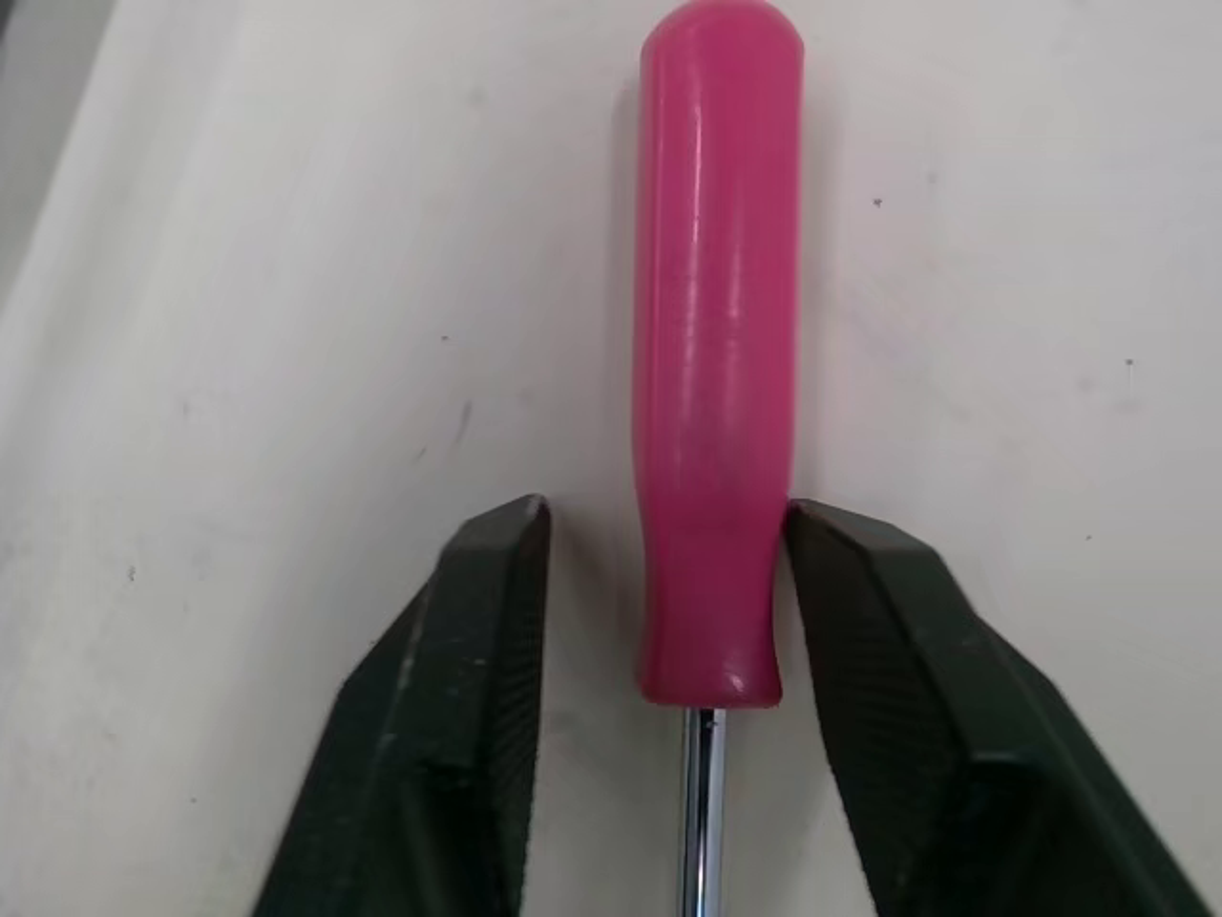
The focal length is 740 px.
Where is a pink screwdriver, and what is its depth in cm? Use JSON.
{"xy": [722, 58], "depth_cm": 9.4}
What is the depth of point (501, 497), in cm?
10.6
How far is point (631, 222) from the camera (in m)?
0.105
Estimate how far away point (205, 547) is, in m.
0.111
